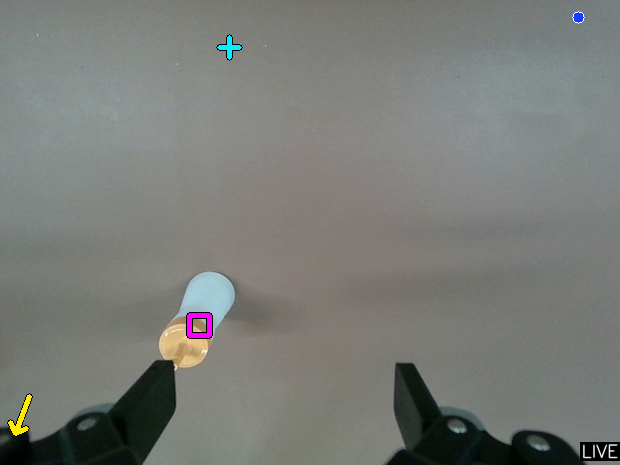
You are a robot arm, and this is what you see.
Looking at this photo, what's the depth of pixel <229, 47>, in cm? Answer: about 48.7 cm
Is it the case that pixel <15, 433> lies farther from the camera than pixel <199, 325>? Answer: no
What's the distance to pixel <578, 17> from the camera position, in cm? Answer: about 49.7 cm
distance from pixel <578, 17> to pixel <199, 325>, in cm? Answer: about 62.4 cm
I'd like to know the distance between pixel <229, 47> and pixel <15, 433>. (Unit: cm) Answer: about 47.4 cm
